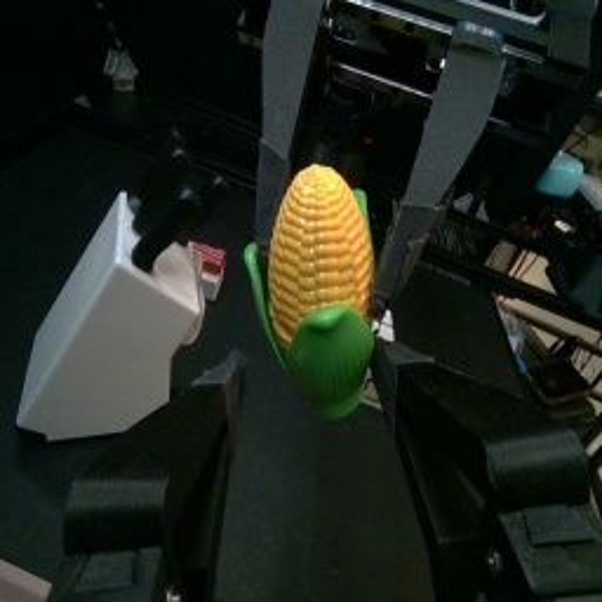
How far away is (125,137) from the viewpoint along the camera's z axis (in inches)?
22.21

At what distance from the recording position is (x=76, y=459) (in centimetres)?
27.5

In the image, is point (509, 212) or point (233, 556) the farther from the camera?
point (509, 212)

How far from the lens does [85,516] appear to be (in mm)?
69

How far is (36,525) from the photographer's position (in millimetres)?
244

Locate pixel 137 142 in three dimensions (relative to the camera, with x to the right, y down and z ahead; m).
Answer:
(-0.254, -0.188, 0.564)

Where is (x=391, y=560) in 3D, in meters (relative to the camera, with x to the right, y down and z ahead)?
(0.071, 0.154, 0.294)

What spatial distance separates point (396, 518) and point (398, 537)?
0.040 ft

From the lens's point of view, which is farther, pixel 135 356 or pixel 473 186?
pixel 473 186

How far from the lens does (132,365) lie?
262mm

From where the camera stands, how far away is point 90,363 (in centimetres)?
24.9

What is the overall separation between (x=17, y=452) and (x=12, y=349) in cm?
8.2

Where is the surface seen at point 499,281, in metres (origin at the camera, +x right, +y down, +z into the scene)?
(0.313, -0.028, 0.582)

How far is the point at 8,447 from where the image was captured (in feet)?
0.880

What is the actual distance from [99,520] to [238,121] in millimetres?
683

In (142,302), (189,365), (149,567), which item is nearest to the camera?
(149,567)

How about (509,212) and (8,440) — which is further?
(509,212)

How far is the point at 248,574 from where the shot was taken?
0.262 metres

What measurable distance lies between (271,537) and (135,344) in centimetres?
14.8

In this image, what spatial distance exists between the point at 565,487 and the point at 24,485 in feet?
1.036

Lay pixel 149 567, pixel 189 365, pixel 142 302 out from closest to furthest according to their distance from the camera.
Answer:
1. pixel 149 567
2. pixel 142 302
3. pixel 189 365

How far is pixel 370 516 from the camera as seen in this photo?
31.2cm
